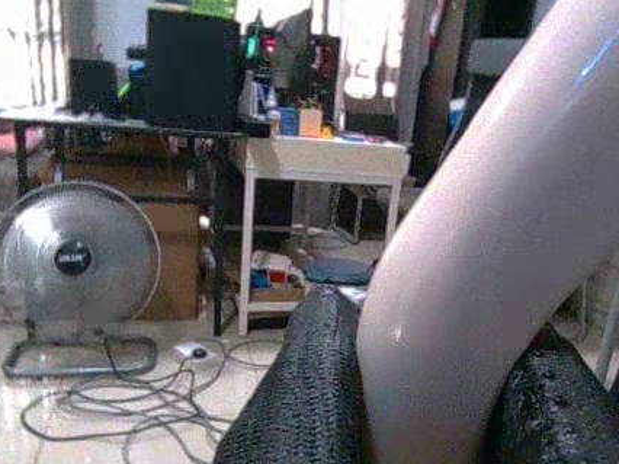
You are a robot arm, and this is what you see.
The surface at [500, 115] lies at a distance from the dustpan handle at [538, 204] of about 0.5 inches.
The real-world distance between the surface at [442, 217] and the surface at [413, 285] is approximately 0.4 inches.
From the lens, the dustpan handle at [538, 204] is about 2.6 inches away.
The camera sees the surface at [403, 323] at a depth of 2.8 inches.
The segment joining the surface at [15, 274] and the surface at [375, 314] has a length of 65.0 inches.
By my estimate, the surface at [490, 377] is 2.7 inches from the camera.
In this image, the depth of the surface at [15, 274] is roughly 60.8 inches.
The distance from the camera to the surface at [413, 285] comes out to 2.8 inches.
